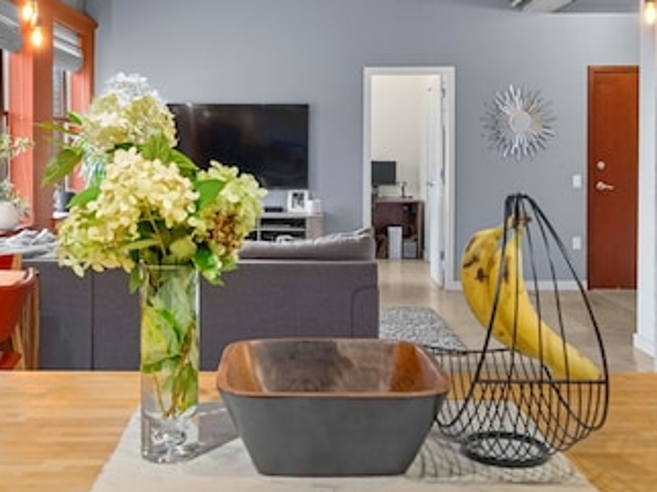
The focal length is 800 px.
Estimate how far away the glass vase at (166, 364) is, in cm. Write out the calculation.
Edge pixels: (171, 265), (169, 461)
Physical size ≈ 25.2 cm
Size in pixels = √((171 − 169)² + (461 − 265)²) = 196 px
Depth = focal length × physical size / size in pixels = 800 × 25.2 / 196 = 102.9 cm
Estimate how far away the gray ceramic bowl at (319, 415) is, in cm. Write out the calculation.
Edge pixels: (216, 384), (449, 384)
Physical size ≈ 27.2 cm
Size in pixels = 449 − 216 = 233 px
Depth = focal length × physical size / size in pixels = 800 × 27.2 / 233 = 93.4 cm
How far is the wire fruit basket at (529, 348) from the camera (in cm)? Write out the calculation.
Edge pixels: (507, 195), (536, 465)
Physical size ≈ 38.0 cm
Size in pixels = √((536 − 507)² + (465 − 195)²) = 272 px
Depth = focal length × physical size / size in pixels = 800 × 38.0 / 272 = 111.8 cm
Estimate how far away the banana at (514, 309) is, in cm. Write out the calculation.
Edge pixels: (483, 229), (572, 381)
Physical size ≈ 24.8 cm
Size in pixels = √((572 − 483)² + (381 − 229)²) = 176 px
Depth = focal length × physical size / size in pixels = 800 × 24.8 / 176 = 112.7 cm
